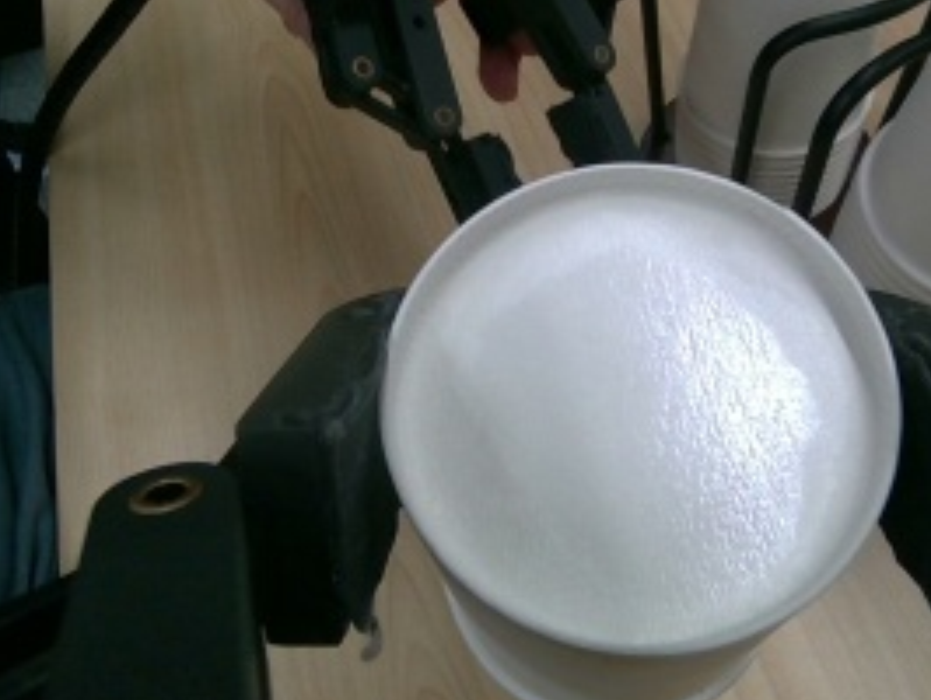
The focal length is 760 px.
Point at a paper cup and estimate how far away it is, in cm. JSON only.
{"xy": [642, 407], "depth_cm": 8.3}
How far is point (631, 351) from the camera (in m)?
0.09
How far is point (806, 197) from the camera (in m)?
0.24
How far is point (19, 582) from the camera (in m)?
0.29
